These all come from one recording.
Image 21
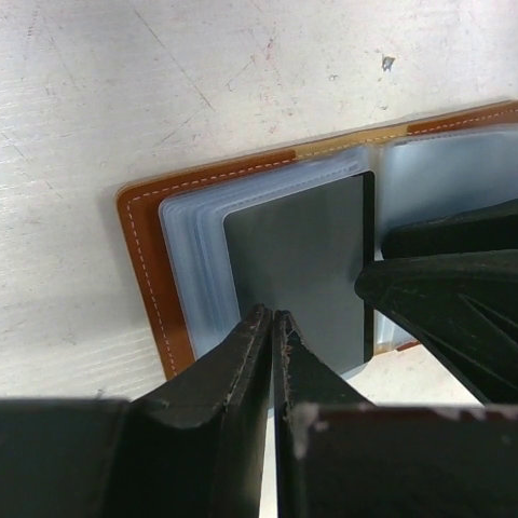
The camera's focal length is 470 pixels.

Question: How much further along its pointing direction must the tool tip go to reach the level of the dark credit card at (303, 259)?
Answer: 0.8 inches.

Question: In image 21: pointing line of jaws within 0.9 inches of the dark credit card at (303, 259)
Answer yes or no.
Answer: Yes.

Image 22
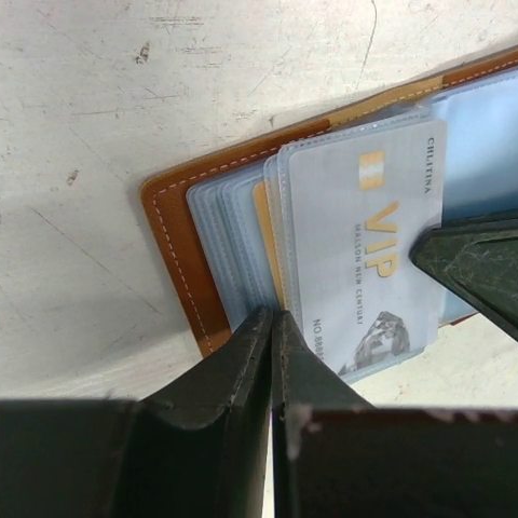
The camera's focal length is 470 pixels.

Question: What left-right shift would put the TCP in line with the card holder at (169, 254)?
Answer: 1.1 inches to the left.

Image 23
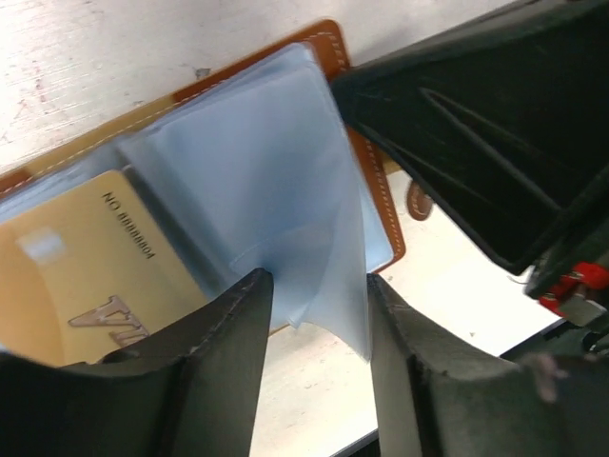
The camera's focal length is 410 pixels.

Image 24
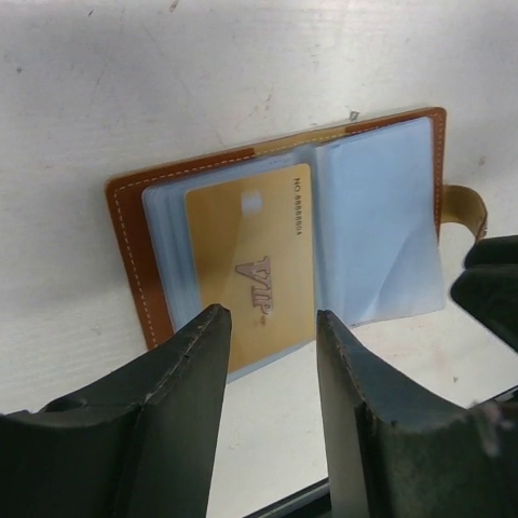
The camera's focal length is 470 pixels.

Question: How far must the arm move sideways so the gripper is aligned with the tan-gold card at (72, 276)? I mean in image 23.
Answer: 2.8 inches to the left.

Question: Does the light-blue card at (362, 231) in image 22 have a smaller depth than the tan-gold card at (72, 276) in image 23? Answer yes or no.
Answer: No.

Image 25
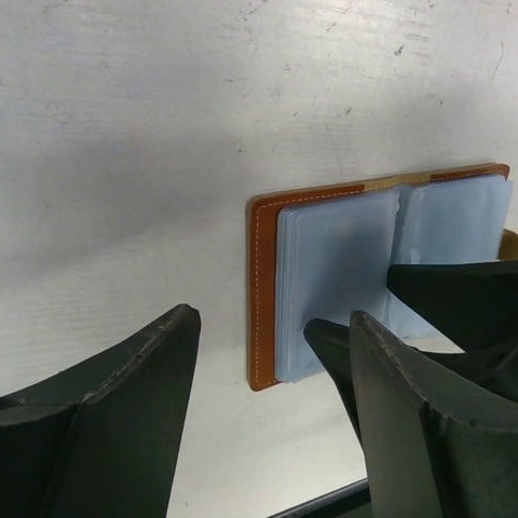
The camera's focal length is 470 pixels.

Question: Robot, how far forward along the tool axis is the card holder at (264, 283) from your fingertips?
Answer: 1.9 inches.

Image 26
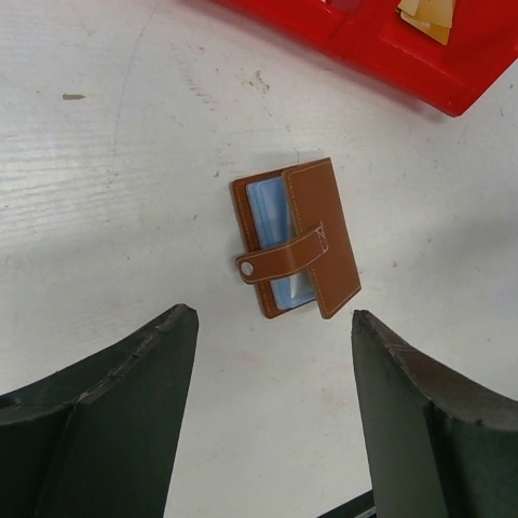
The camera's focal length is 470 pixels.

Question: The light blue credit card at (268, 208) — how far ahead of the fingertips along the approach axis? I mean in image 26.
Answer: 6.0 inches.

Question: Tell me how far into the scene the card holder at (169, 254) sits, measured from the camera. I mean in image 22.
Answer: 5.3 inches.

